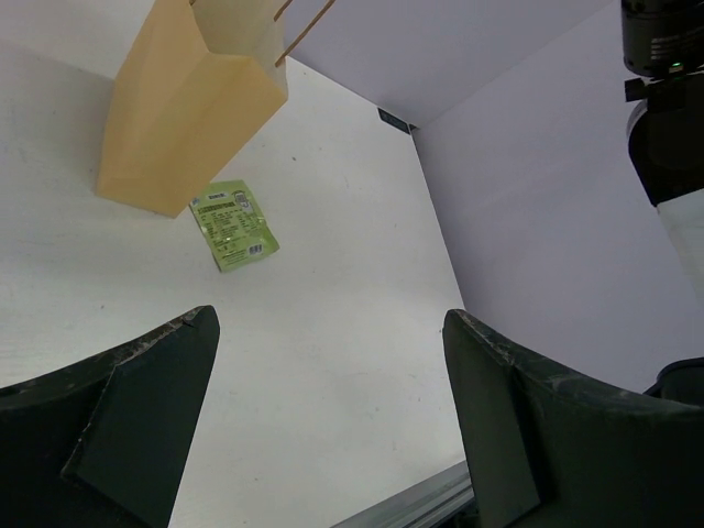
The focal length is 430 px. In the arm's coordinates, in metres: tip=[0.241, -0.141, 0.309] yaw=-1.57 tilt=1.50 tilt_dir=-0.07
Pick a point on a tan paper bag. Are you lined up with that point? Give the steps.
Tan paper bag: at (201, 79)
Where the gripper would land if lowered vertically: (60, 440)
Error right in the image: about -0.035 m, after correcting for the viewing angle (in raw pixels, the point is right of the landing spot)
Error up in the image: about 0.210 m
Image right, in the arm's axes = (cos(yaw), sin(yaw)) = (cos(-1.57), sin(-1.57)) = (0.001, -1.000)
Image up, in the arm's axes = (-sin(yaw), cos(yaw)) = (1.000, 0.001)
Move = error right * image right + error up * image up = -0.035 * (0.001, -1.000) + 0.210 * (1.000, 0.001) = (0.210, 0.035) m
Goal = tip + move = (0.241, -0.141) + (0.210, 0.035) = (0.451, -0.106) m
Distance to move = sqrt(0.210^2 + 0.035^2) = 0.213 m
Lined up (within 0.02 m)? 0.213 >= 0.02, so no
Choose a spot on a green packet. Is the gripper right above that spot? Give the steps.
Green packet: at (226, 209)
Where the gripper would land if lowered vertically: (60, 440)
Error right in the image: about 0.085 m
Error up in the image: about 0.271 m
Image right, in the arm's axes = (cos(yaw), sin(yaw)) = (cos(-1.57), sin(-1.57)) = (0.001, -1.000)
Image up, in the arm's axes = (-sin(yaw), cos(yaw)) = (1.000, 0.001)
Move = error right * image right + error up * image up = 0.085 * (0.001, -1.000) + 0.271 * (1.000, 0.001) = (0.271, -0.085) m
Goal = tip + move = (0.241, -0.141) + (0.271, -0.085) = (0.512, -0.226) m
Distance to move = sqrt(0.271^2 + (-0.085)^2) = 0.284 m
Lined up (within 0.02 m)? 0.284 >= 0.02, so no
